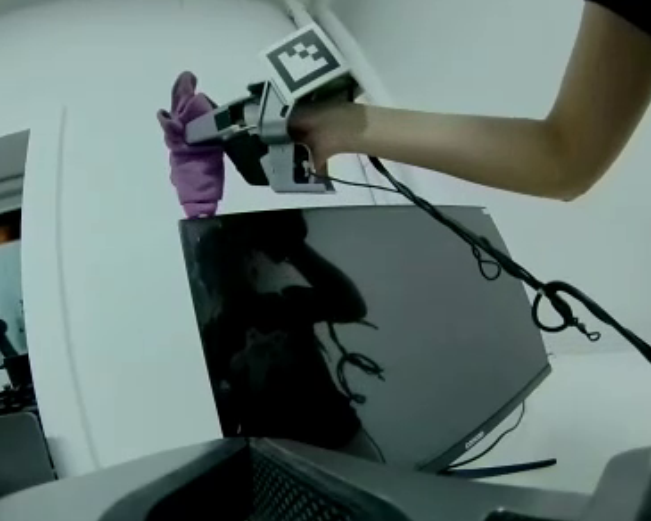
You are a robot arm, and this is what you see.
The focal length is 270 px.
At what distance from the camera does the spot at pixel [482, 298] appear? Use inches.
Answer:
17.9 inches
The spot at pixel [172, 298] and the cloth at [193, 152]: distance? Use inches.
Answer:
16.2 inches
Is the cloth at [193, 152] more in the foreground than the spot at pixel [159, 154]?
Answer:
yes
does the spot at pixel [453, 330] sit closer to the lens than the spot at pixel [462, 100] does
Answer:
yes
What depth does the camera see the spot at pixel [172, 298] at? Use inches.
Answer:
22.4 inches
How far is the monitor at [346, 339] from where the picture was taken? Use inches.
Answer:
12.1 inches
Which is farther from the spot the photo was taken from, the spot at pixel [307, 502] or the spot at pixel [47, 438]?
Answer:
the spot at pixel [47, 438]
